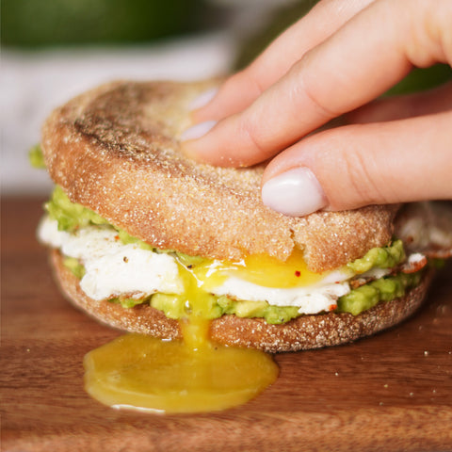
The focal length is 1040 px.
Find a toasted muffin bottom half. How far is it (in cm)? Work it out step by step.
Position in the image: (249, 329)
Edges: (68, 298), (407, 317)
Size in pixels = √((407 − 68)² + (317 − 298)²) = 340 px
Actual size ≈ 8.5 cm
Depth = focal length × actual size ÷ size in pixels = 1040 × 8.5 ÷ 340 = 26.0 cm
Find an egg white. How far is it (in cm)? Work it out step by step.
Position in the image: (165, 276)
Edges: (38, 236), (334, 301)
Size in pixels = √((334 − 38)² + (301 − 236)²) = 303 px
Actual size ≈ 7.5 cm
Depth = focal length × actual size ÷ size in pixels = 1040 × 7.5 ÷ 303 = 25.7 cm
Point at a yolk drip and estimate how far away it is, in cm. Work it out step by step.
Position in the image: (178, 368)
Edges: (86, 372), (276, 364)
Size in pixels = √((276 − 86)² + (372 − 364)²) = 190 px
Actual size ≈ 4.5 cm
Depth = focal length × actual size ÷ size in pixels = 1040 × 4.5 ÷ 190 = 24.6 cm
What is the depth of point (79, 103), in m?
0.295
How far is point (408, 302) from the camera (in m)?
0.274
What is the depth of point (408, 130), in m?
0.236
